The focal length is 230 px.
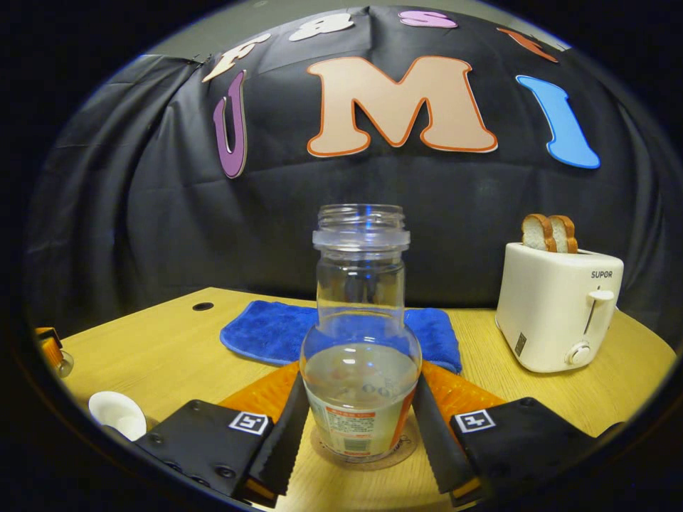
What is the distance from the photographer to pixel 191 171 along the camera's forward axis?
53.0cm

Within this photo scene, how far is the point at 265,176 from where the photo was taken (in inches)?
18.18

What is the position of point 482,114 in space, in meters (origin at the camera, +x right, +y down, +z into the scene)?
(0.259, -0.317, 0.291)

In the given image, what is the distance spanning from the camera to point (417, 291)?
43.2 centimetres

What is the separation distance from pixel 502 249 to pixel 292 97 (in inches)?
23.39

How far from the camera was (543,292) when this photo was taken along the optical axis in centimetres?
17.0

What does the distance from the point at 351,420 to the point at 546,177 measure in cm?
50.8

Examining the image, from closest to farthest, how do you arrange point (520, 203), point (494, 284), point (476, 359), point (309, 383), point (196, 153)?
point (309, 383)
point (476, 359)
point (520, 203)
point (494, 284)
point (196, 153)

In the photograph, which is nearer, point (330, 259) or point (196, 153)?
point (330, 259)

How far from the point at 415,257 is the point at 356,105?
1.218 ft

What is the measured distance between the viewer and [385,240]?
0.270ft

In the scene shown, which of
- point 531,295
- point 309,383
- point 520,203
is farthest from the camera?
point 520,203

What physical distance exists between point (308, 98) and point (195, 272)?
2.115 feet

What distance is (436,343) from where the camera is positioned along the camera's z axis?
0.811 ft

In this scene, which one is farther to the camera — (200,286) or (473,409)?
(200,286)

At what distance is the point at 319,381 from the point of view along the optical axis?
89 mm

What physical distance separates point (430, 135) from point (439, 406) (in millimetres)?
438

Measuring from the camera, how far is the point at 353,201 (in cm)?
41.8

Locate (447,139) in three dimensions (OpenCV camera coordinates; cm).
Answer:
(18.7, -24.4, 33.0)

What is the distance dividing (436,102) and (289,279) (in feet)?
1.77

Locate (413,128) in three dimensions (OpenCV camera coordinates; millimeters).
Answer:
(127, -271, 344)

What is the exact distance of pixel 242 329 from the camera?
0.31 metres

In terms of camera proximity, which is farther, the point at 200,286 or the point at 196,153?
the point at 200,286
